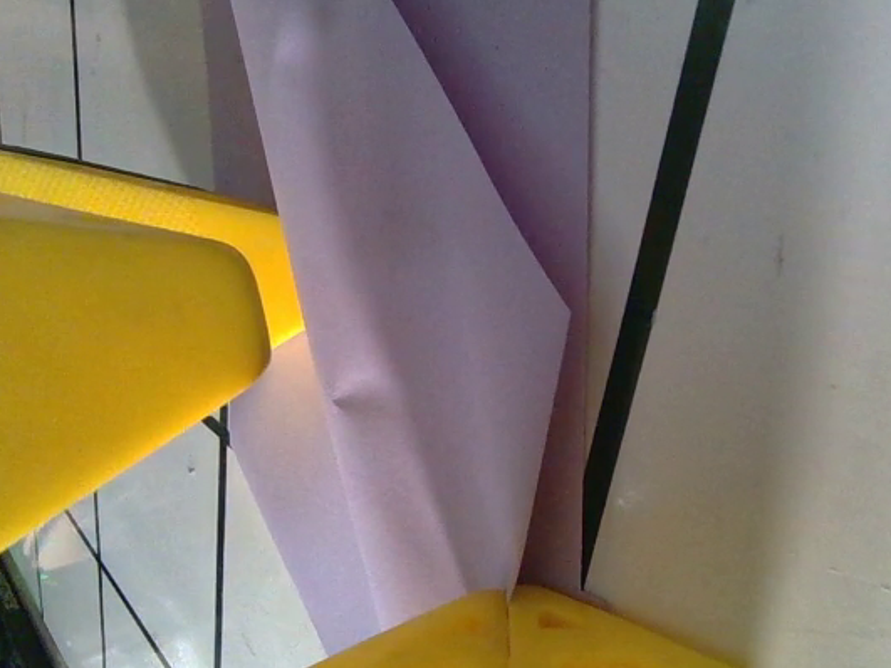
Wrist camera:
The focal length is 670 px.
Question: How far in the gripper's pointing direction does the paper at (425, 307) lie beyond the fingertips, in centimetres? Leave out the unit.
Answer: 1.7

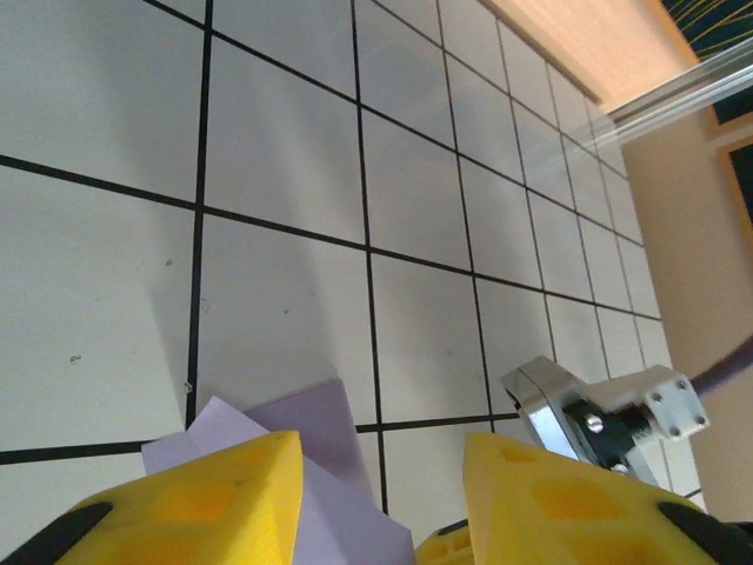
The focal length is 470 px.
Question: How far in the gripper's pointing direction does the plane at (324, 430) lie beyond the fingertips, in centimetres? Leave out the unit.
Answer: 9.9

